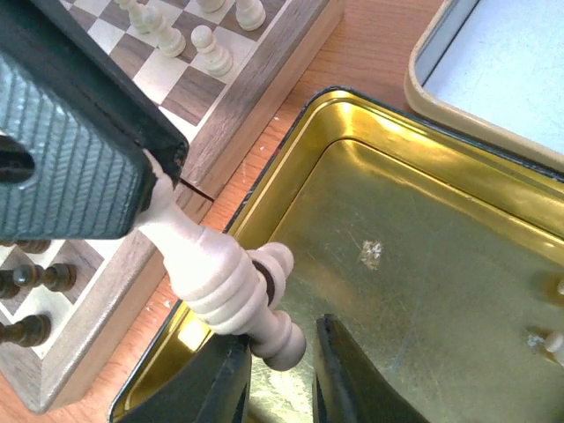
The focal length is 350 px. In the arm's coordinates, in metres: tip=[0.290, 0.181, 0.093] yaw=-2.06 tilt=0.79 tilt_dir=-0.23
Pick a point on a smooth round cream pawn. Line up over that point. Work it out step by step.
Smooth round cream pawn: pixel (218, 59)
Spot straight below the gripper: (287, 327)
Offset right in the image ≈ -0.049 m
Offset up in the image ≈ 0.134 m
Image right, in the arm's axes = (cos(yaw), sin(yaw)) = (cos(-2.06), sin(-2.06)) = (-0.470, -0.883)
Image up, in the arm's axes = (-sin(yaw), cos(yaw)) = (0.883, -0.470)
Move = offset right × image right + offset up × image up = -0.049 × (-0.470, -0.883) + 0.134 × (0.883, -0.470) = (0.141, -0.020) m
New position = tip + move = (0.290, 0.181) + (0.141, -0.020) = (0.431, 0.161) m
Distance to move = √(0.141² + (-0.020)²) = 0.142 m
Lined up to begin with (within 0.02 m)? 0.142 ≥ 0.02, so no
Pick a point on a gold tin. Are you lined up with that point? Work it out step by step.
Gold tin: pixel (424, 235)
Spot straight below the gripper: (287, 327)
Offset right in the image ≈ 0.048 m
Offset up in the image ≈ 0.038 m
Image right, in the arm's axes = (cos(yaw), sin(yaw)) = (cos(-2.06), sin(-2.06)) = (-0.470, -0.883)
Image up, in the arm's axes = (-sin(yaw), cos(yaw)) = (0.883, -0.470)
Move = offset right × image right + offset up × image up = 0.048 × (-0.470, -0.883) + 0.038 × (0.883, -0.470) = (0.011, -0.060) m
New position = tip + move = (0.290, 0.181) + (0.011, -0.060) = (0.301, 0.121) m
Distance to move = √(0.011² + (-0.060)²) = 0.061 m
Lined up (within 0.02 m)? 0.061 ≥ 0.02, so no
